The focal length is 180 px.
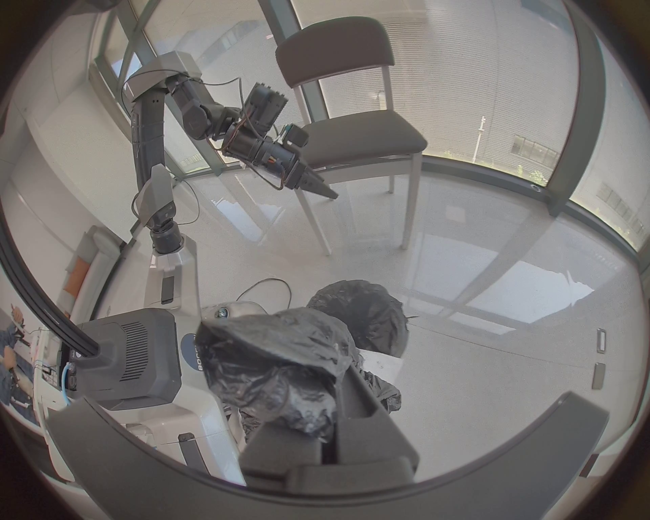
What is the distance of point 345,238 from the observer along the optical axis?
795 millimetres

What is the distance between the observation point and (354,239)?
781 mm

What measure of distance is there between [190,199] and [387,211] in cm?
210.0

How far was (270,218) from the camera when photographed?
1027 mm

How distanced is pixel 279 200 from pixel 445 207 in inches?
38.38

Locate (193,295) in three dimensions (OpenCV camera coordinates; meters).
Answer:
(-0.318, 0.085, 0.361)

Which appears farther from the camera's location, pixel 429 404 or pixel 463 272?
pixel 463 272

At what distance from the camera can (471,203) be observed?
70.5 centimetres

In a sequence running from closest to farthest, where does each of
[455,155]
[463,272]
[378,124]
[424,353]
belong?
[378,124] < [424,353] < [463,272] < [455,155]

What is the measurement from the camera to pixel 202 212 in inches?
53.61

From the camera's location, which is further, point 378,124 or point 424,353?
point 424,353

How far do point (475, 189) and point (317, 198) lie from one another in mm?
916

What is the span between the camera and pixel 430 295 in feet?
1.853

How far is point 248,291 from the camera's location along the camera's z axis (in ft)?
2.586

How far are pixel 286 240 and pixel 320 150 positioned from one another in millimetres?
554

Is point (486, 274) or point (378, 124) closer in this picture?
point (378, 124)

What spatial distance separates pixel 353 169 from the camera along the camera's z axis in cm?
41.1

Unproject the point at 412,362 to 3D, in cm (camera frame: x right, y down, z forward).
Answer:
(27.8, 32.3, 47.3)

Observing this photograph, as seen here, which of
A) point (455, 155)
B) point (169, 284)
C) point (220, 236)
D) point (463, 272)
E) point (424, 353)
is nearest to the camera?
point (169, 284)

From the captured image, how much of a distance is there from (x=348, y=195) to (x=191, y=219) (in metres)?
1.445

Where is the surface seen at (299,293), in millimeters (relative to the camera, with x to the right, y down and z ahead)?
(-104, 137, 714)

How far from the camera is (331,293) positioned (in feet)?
1.379

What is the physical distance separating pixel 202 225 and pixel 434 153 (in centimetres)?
174.3
